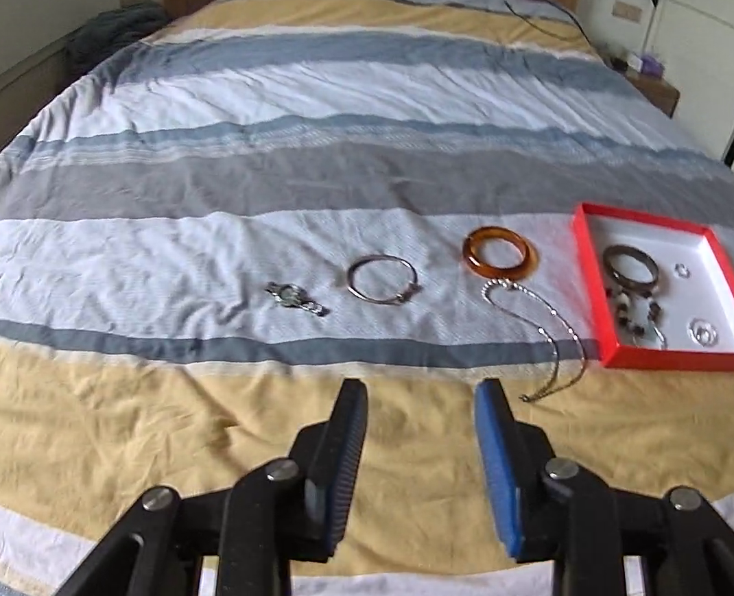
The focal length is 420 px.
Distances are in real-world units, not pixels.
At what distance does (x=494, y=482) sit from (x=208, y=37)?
1.43 metres

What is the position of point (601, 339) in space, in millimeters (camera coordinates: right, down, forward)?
(217, 41, 350)

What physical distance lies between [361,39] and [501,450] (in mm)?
1202

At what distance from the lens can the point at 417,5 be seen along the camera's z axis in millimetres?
1184

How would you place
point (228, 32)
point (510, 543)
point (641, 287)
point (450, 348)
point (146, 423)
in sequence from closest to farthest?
point (510, 543) → point (146, 423) → point (450, 348) → point (641, 287) → point (228, 32)

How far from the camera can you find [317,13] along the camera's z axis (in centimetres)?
114.6

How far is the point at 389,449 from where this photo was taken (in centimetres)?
28.9

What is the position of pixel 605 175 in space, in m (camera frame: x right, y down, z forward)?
(0.359, -0.187, 0.549)

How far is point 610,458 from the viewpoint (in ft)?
0.91

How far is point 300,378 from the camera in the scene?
331 mm

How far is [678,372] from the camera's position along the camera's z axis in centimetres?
32.7

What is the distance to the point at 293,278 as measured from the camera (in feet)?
1.33

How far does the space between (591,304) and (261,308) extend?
1.054ft

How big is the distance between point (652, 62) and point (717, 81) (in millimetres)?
374

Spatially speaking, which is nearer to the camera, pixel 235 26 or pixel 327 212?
pixel 327 212

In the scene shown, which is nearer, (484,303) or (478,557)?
(478,557)

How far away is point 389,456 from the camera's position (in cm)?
28.5
